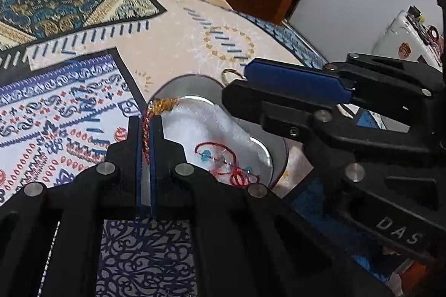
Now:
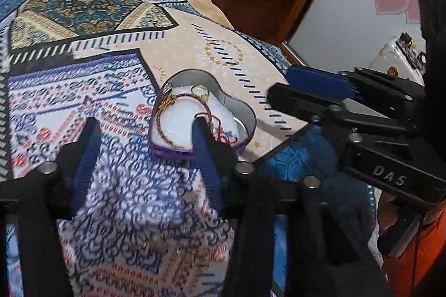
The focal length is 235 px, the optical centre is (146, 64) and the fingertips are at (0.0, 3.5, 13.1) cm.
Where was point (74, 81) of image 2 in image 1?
[32, 100]
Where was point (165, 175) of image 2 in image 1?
[159, 232]
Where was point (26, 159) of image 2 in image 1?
out of view
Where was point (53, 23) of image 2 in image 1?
[6, 26]
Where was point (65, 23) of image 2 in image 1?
[21, 24]
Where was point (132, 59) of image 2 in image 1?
[106, 64]
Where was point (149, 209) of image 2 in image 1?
[140, 277]
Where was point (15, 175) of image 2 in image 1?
out of view
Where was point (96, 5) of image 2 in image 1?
out of view
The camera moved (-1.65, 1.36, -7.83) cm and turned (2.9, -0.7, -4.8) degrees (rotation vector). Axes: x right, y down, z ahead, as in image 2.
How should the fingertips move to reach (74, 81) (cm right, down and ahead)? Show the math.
Same point in image 1: (32, 100)
Lens distortion: too large to triangulate
Depth ≈ 26.1 cm
Right of the camera ≈ -8.3 cm
Down from the camera ≈ 1.9 cm
Offset = (right, down, depth) - fingertips = (-8.3, 1.9, 26.1) - (0.0, 3.5, 13.1) = (-8.3, -1.6, 13.0) cm
Between the fingers? no
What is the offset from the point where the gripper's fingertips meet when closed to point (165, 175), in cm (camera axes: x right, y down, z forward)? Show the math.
Same point in image 1: (159, 232)
Lens distortion: too large to triangulate
Depth ≈ 19.5 cm
Right of the camera ≈ 1.7 cm
Down from the camera ≈ 10.1 cm
Offset = (right, down, depth) - fingertips = (1.7, 10.1, 19.5) - (0.0, 3.5, 13.1) = (1.7, 6.6, 6.4) cm
Between the fingers? no
